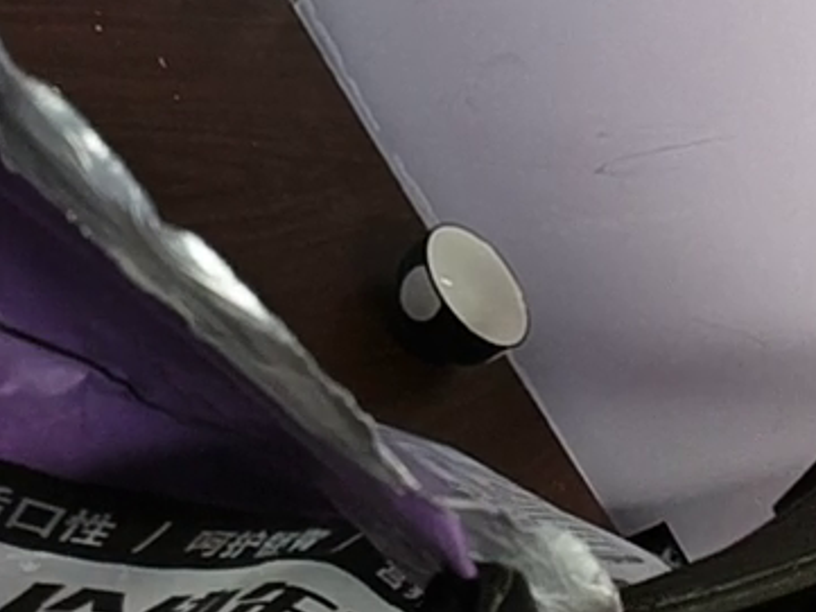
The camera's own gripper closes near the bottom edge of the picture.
Looking through the gripper camera, what's the vertical distance between the gripper's aim line and the bag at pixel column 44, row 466 (millimetres)? A rough figure will do. Answer in JSON. Positive means down.

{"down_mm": -11}

What's the sideways correction so the jaws line up with the bag (millimetres)? A rough figure will do. Answer in JSON. Positive means right.

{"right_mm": -65}

If the hand keeps moving straight where it points, how far until the fingertips are level with the bag (millimetres)? A rough figure will do. Answer in JSON.

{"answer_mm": 11}

